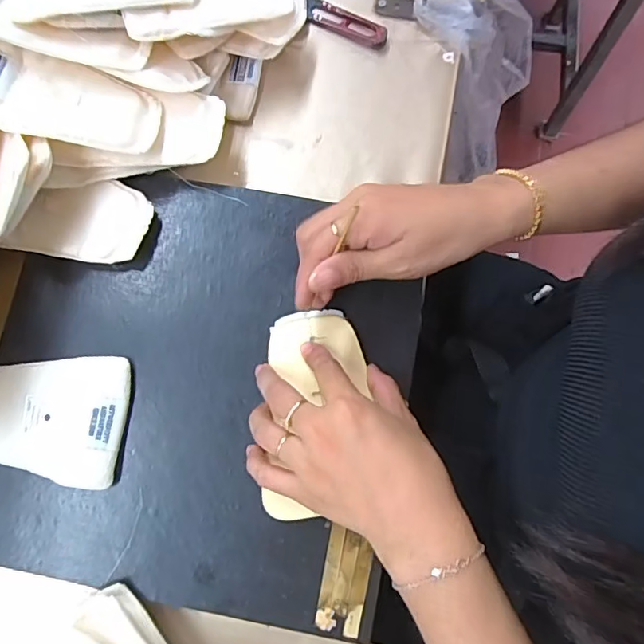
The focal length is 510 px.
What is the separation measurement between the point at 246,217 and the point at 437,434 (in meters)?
0.23

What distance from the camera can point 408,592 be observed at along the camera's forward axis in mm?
277

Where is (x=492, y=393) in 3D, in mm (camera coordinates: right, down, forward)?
(134, 56, 411)

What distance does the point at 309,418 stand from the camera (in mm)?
308

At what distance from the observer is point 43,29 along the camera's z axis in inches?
13.09

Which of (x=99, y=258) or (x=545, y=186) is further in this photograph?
(x=99, y=258)

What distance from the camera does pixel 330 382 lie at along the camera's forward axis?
31.4 centimetres

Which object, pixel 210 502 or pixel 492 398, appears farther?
pixel 492 398

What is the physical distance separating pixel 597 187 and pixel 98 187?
0.35m

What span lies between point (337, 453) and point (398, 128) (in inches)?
11.38

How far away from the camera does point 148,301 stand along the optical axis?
0.38 meters

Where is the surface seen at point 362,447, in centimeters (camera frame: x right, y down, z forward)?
(2.2, 7.0, 28.9)

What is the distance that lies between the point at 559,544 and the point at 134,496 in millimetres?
270

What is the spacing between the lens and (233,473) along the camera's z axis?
0.36m

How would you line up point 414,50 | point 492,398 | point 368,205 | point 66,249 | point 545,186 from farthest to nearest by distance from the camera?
point 414,50, point 492,398, point 66,249, point 545,186, point 368,205

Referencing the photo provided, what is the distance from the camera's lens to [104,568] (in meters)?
0.35

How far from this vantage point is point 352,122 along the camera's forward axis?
0.44 meters

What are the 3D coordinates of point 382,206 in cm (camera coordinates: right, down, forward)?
(3.5, -6.9, 30.4)

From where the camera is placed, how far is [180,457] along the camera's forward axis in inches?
14.26

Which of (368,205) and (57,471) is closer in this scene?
(368,205)

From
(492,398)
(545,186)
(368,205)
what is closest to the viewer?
(368,205)

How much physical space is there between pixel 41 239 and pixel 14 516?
7.81 inches
